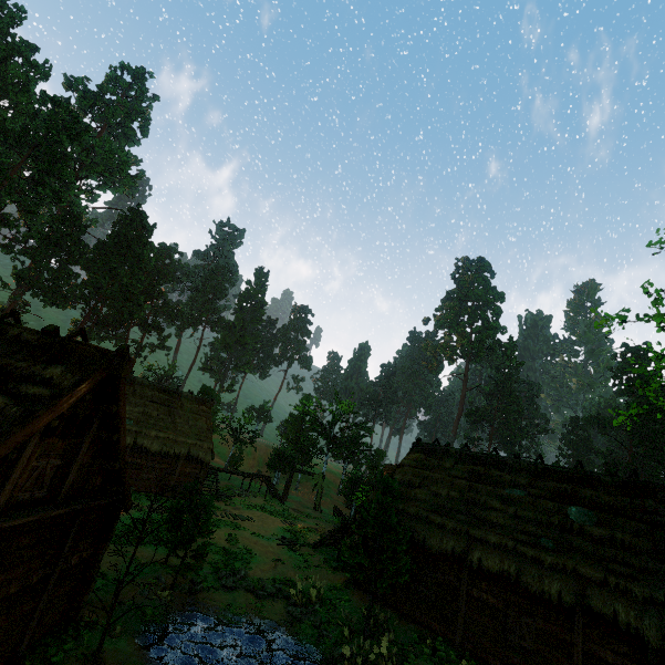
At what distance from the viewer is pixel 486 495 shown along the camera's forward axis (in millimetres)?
17170

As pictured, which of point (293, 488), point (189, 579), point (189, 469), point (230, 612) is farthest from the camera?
point (293, 488)

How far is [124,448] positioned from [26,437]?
4.25 metres

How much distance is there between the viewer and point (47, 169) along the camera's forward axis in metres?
43.8

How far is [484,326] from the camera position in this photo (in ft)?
235

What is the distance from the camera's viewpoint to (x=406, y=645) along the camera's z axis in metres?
14.2

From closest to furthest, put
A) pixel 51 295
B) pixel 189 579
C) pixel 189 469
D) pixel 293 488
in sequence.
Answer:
pixel 189 579 < pixel 189 469 < pixel 51 295 < pixel 293 488

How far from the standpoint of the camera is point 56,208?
52952 millimetres

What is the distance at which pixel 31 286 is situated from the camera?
42.2 meters

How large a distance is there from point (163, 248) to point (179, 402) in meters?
41.2

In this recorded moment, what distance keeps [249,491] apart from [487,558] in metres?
25.5

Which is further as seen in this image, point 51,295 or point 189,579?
point 51,295

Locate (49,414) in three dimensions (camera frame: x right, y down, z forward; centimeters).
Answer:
(-624, 179, 792)

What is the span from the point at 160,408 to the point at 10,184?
35.9 m

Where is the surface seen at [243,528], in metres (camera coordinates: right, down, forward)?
(-5.88, 13.00, 23.94)

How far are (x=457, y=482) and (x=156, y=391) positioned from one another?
2460 centimetres

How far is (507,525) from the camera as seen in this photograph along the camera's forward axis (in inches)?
602

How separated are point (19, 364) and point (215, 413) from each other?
4560 centimetres

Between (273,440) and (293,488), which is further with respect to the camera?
(273,440)

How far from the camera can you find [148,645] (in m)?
12.0

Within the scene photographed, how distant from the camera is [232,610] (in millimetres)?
15047

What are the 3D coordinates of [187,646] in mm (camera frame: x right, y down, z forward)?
(-5157, 11174, 12925)
